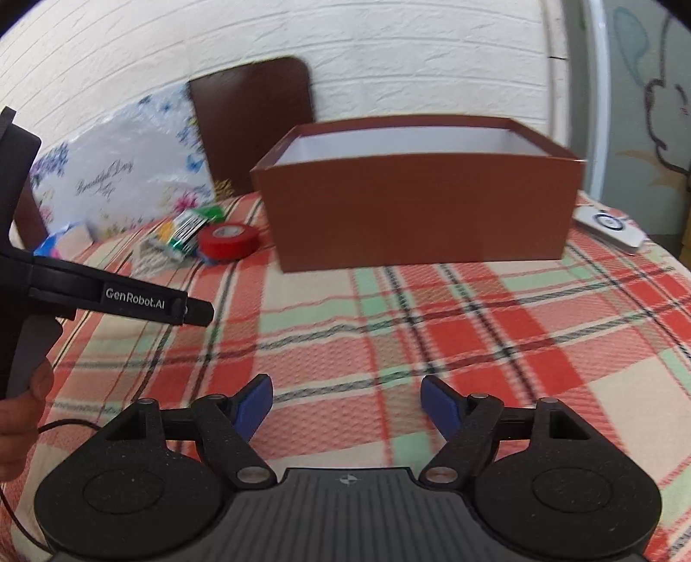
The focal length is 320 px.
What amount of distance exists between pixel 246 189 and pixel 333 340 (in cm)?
42.7

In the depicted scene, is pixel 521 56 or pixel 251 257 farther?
pixel 521 56

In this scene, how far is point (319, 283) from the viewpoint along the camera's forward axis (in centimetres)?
27.5

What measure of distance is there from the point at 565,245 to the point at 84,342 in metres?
0.49

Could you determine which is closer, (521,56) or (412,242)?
(412,242)

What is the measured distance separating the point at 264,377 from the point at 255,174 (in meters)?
0.17

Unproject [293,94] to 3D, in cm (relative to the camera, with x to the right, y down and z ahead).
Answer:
(-9.4, -34.5, 44.2)

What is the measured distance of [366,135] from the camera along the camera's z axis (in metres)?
0.37

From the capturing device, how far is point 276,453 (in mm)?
149

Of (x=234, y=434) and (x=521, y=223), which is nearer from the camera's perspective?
(x=234, y=434)

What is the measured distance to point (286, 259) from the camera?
0.29m

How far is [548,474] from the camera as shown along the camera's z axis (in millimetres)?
50

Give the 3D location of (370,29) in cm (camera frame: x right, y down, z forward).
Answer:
(3.4, -46.6, 39.7)

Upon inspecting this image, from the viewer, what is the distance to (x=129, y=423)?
0.07m

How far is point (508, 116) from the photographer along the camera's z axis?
0.49m

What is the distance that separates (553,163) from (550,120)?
0.47 metres

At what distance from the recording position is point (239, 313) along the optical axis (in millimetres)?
259

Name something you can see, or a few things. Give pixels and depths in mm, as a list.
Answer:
- white brick wall [389,56]: 430 mm
